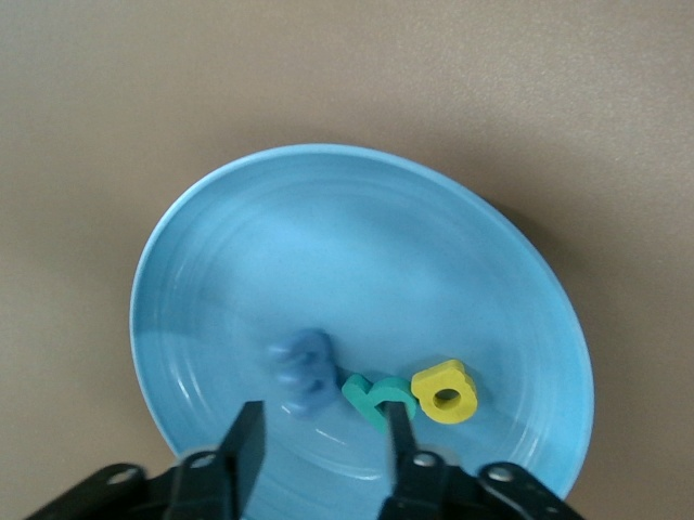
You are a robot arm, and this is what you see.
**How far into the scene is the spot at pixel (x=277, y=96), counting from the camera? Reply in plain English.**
About 17.0 centimeters from the camera.

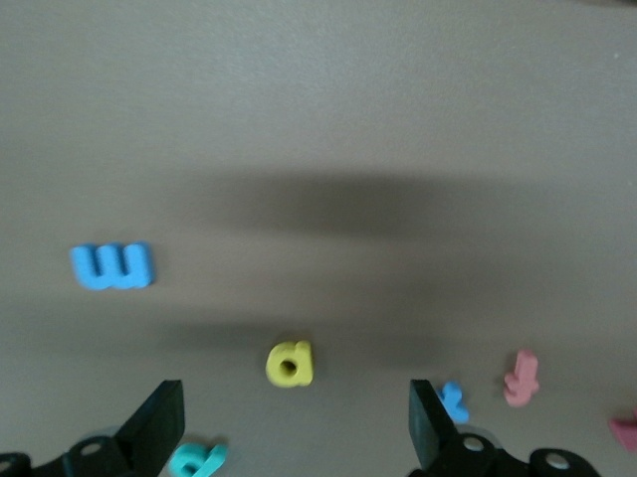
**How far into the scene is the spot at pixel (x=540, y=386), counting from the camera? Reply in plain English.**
About 23.4 centimeters from the camera.

